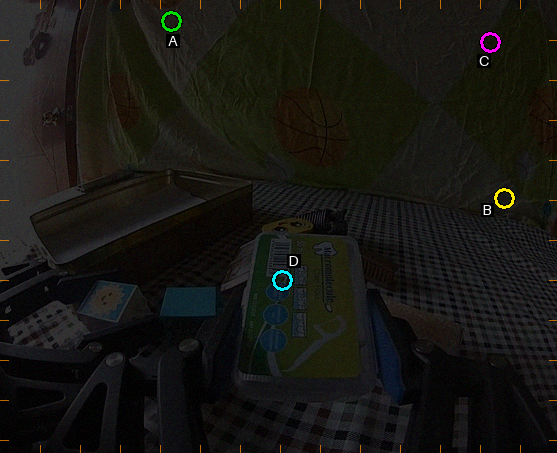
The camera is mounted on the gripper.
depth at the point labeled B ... 40 centimeters
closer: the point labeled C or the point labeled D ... the point labeled D
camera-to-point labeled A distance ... 45 centimeters
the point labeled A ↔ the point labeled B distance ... 87 centimeters
